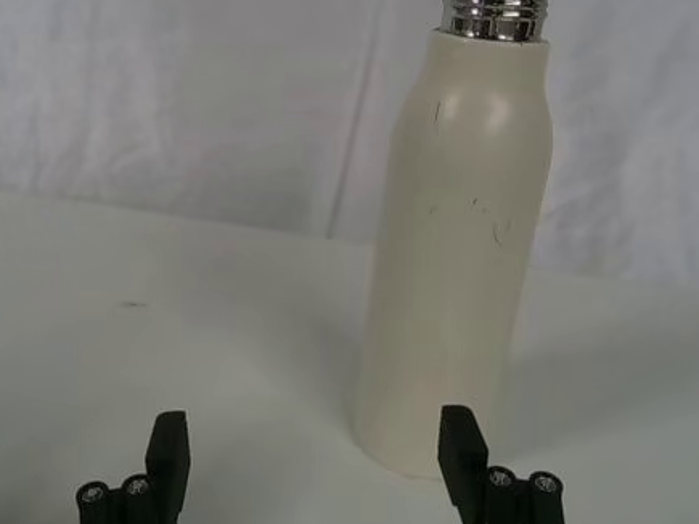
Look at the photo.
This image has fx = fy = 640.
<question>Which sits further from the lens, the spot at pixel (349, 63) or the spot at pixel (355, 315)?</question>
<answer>Between the spot at pixel (349, 63) and the spot at pixel (355, 315), the one that lies farther from the camera is the spot at pixel (349, 63).</answer>
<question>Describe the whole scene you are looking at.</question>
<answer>A cream bottle with a few dark scuff marks stands upright on a plain white surface, and its shiny metal neck is cut off by the top of the view. White fabric hangs behind it. My two black gripper fingers reach in from the bottom edge, with the right one overlapping the bottle's base.</answer>
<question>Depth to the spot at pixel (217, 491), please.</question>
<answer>From the viewpoint of this photo, the spot at pixel (217, 491) is 303 mm away.</answer>
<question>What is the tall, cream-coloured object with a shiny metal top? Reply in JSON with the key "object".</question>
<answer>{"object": "bottle"}</answer>
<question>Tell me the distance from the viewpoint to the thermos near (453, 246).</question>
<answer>From the viewpoint of this photo, the thermos near (453, 246) is 266 mm away.</answer>
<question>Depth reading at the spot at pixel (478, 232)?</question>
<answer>The z-distance from the camera to the spot at pixel (478, 232) is 262 mm.</answer>
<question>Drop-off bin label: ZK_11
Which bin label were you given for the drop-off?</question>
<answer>ZK_11</answer>
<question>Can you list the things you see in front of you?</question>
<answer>I see a bottle, a pale surface, white cloth behind it, and the two black fingers of my gripper.</answer>
